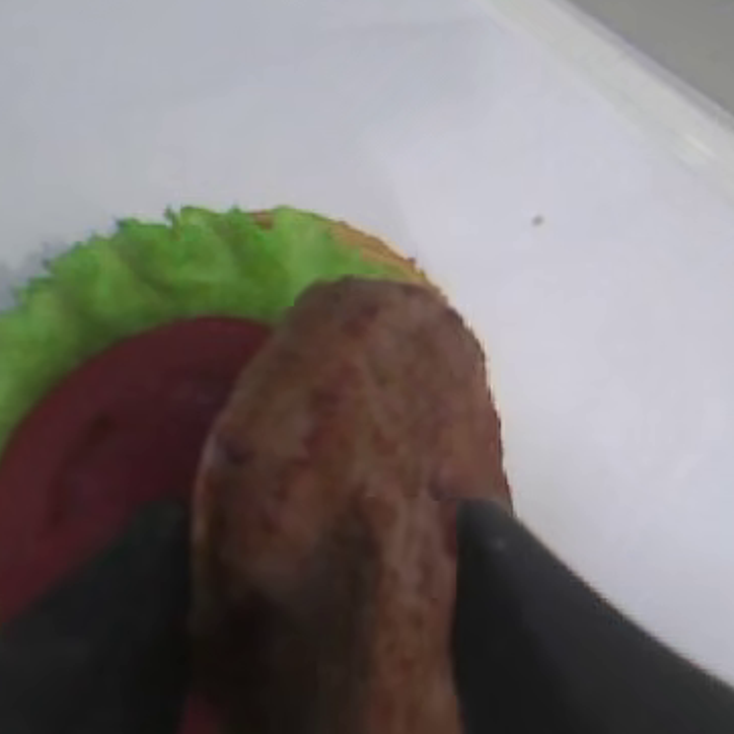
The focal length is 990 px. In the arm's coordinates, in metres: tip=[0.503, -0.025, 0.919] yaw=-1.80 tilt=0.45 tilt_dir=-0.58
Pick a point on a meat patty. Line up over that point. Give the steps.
Meat patty: pixel (337, 597)
Where the gripper would land: (328, 575)
Gap right in the picture ≈ -0.001 m
Gap up in the picture ≈ -0.001 m
Picture right, in the arm's axes = (cos(yaw), sin(yaw)) = (cos(-1.80), sin(-1.80)) = (-0.227, -0.974)
Picture up, in the arm's axes = (-sin(yaw), cos(yaw)) = (0.974, -0.227)
Move = gap right * picture right + gap up * picture up = -0.001 * (-0.227, -0.974) + (-0.001) * (0.974, -0.227) = (-0.001, 0.001) m
Goal = tip + move = (0.503, -0.025) + (-0.001, 0.001) = (0.502, -0.024) m
Length of the move = sqrt((-0.001)^2 + 0.001^2) = 0.001 m
Lined up to begin with (within 0.02 m)? 0.001 < 0.02, so yes
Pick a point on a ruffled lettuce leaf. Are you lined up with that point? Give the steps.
Ruffled lettuce leaf: pixel (13, 374)
Where the gripper would land: (328, 575)
Gap right in the picture ≈ -0.046 m
Gap up in the picture ≈ 0.026 m
Picture right, in the arm's axes = (cos(yaw), sin(yaw)) = (cos(-1.80), sin(-1.80)) = (-0.227, -0.974)
Picture up, in the arm's axes = (-sin(yaw), cos(yaw)) = (0.974, -0.227)
Move = gap right * picture right + gap up * picture up = -0.046 * (-0.227, -0.974) + 0.026 * (0.974, -0.227) = (0.036, 0.039) m
Goal = tip + move = (0.503, -0.025) + (0.036, 0.039) = (0.539, 0.014) m
Length of the move = sqrt(0.036^2 + 0.039^2) = 0.053 m
Lined up (within 0.02 m)? 0.053 >= 0.02, so no
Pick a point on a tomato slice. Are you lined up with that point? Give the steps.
Tomato slice: pixel (94, 467)
Where the gripper would land: (328, 575)
Gap right in the picture ≈ -0.032 m
Gap up in the picture ≈ 0.010 m
Picture right, in the arm's axes = (cos(yaw), sin(yaw)) = (cos(-1.80), sin(-1.80)) = (-0.227, -0.974)
Picture up, in the arm's axes = (-sin(yaw), cos(yaw)) = (0.974, -0.227)
Move = gap right * picture right + gap up * picture up = -0.032 * (-0.227, -0.974) + 0.010 * (0.974, -0.227) = (0.017, 0.029) m
Goal = tip + move = (0.503, -0.025) + (0.017, 0.029) = (0.520, 0.004) m
Length of the move = sqrt(0.017^2 + 0.029^2) = 0.034 m
Lined up (within 0.02 m)? 0.034 >= 0.02, so no
